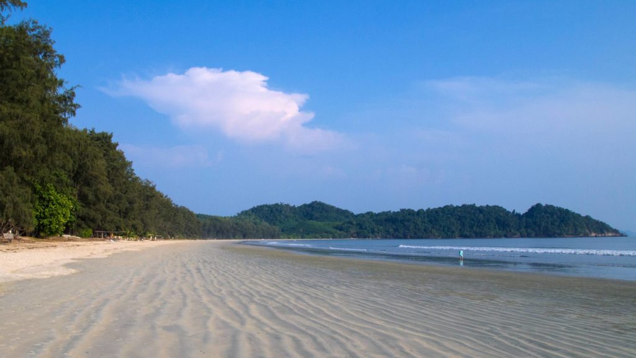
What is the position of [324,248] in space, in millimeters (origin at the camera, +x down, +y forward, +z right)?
(9208, 57750, 859)

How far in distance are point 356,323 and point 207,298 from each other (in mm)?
3333

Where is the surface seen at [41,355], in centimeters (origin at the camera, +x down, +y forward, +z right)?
(168, 416, -262)

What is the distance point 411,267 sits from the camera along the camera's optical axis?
21.7m

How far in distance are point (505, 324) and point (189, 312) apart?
15.6 ft

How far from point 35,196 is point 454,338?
117ft

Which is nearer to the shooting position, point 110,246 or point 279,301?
point 279,301

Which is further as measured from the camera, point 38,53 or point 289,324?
point 38,53

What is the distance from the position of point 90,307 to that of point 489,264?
24.8 m

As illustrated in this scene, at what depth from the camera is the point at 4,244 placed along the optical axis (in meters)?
26.7

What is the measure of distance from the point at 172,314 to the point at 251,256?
21.5 meters

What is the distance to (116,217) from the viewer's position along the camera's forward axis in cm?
6081

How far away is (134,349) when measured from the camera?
4.48m

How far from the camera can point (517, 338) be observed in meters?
5.56

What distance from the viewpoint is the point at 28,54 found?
86.1 feet

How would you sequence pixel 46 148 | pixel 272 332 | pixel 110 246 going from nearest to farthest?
pixel 272 332, pixel 46 148, pixel 110 246

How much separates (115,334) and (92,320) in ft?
3.43

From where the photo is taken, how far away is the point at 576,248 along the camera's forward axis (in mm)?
58312

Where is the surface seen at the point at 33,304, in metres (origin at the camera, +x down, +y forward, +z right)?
(2.04, 7.11, -4.61)

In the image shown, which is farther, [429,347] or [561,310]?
[561,310]

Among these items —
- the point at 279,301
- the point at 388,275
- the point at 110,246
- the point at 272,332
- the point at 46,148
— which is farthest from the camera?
the point at 110,246

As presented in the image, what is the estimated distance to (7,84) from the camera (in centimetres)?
2520

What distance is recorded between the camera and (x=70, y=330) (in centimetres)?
524
